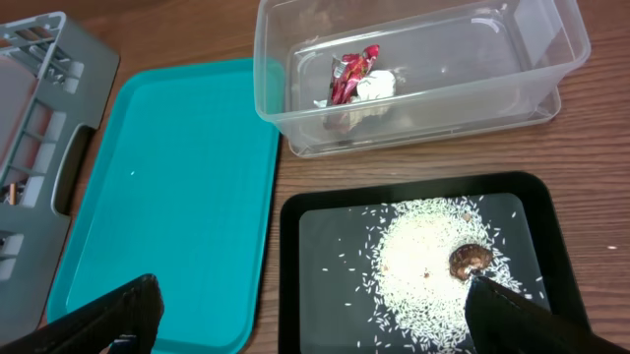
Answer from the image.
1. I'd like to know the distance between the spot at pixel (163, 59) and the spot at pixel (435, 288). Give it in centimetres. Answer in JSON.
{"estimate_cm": 56.5}
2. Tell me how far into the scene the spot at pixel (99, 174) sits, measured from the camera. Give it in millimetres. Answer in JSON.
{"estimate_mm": 495}
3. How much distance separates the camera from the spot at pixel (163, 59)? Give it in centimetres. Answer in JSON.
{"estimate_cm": 56.9}
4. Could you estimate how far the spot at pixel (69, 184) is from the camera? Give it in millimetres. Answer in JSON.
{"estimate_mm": 499}
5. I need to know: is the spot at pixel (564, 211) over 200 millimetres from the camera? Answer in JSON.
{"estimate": true}
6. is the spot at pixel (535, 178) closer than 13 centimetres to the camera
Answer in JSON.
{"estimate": false}
